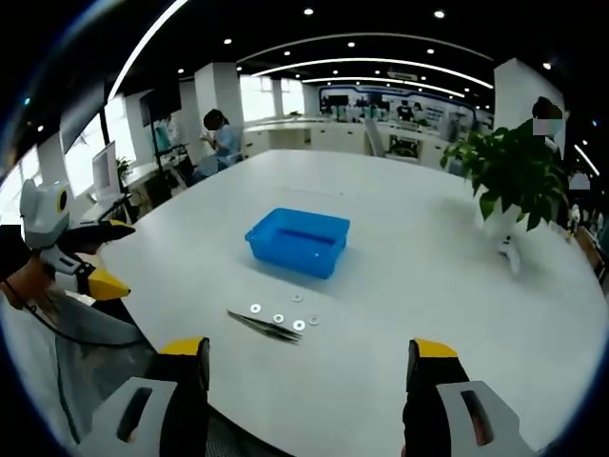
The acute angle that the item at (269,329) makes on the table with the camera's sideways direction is 19°.
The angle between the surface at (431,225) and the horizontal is 0°.
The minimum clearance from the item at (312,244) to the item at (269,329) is 4.0 inches.
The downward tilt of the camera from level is 34°.
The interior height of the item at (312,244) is 1.9 inches.
